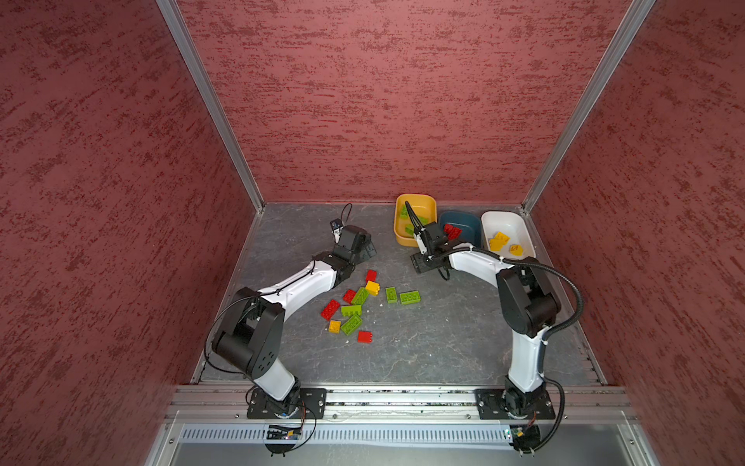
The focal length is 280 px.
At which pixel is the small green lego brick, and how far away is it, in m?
(391, 294), 0.947 m
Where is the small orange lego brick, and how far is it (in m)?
(334, 327), 0.883 m
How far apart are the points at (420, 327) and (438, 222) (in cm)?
40.4
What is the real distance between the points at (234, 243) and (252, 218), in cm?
19.0
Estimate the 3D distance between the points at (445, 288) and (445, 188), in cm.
44.2
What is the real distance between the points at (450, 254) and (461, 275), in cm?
34.5
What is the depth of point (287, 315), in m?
0.515
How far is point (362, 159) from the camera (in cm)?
108.7
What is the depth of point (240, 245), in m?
1.143
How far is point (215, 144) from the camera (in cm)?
95.3
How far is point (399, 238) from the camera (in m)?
1.052
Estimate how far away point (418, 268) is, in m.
0.910
